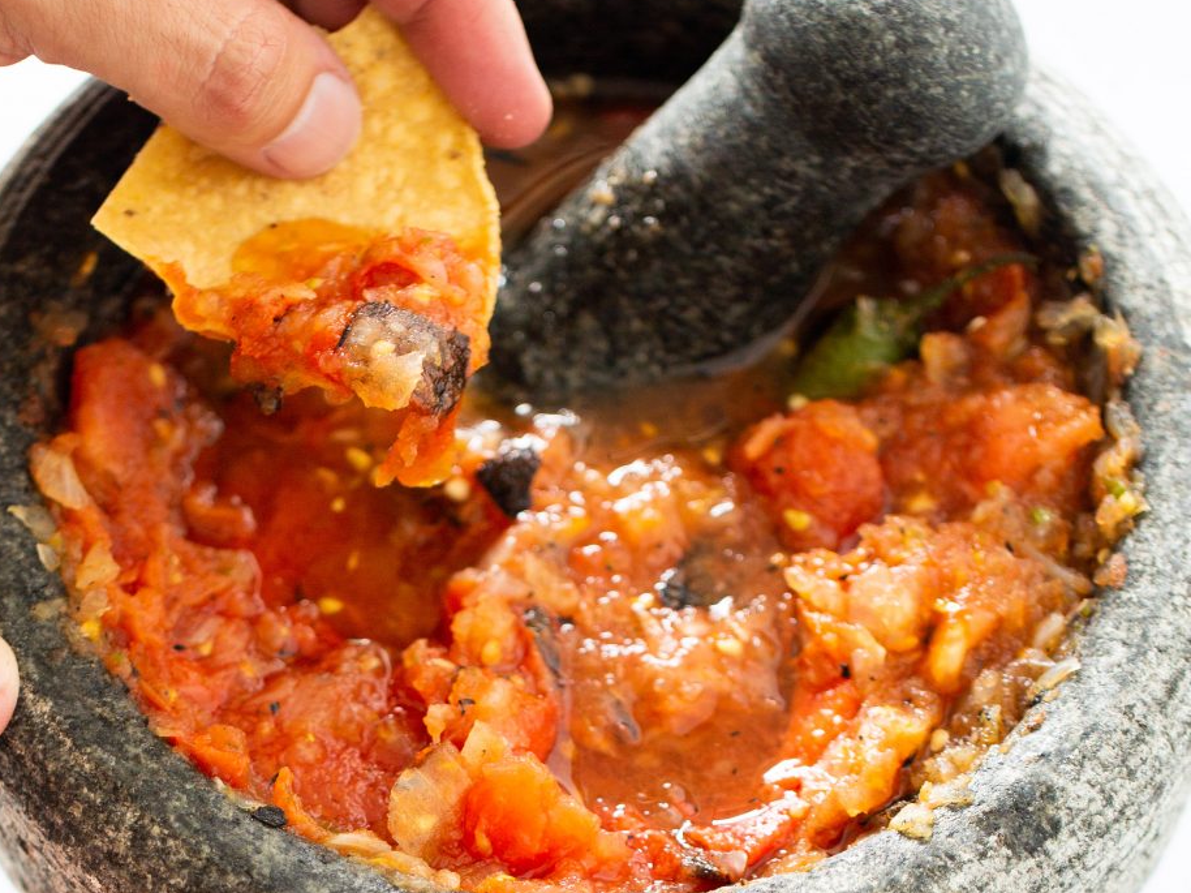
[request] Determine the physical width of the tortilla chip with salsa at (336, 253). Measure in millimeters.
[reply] ~55 millimeters.
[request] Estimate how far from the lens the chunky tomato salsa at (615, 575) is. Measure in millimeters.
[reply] ~528 millimeters.
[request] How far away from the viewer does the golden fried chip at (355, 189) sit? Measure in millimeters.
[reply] ~509 millimeters.
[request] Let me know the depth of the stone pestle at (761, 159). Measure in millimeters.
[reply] ~520 millimeters.
